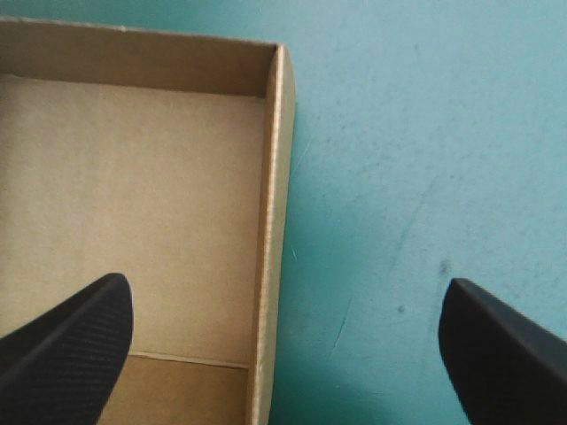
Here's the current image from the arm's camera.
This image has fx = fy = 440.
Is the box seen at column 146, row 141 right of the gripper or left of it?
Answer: left
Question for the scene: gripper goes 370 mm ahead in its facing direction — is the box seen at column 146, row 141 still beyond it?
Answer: No.
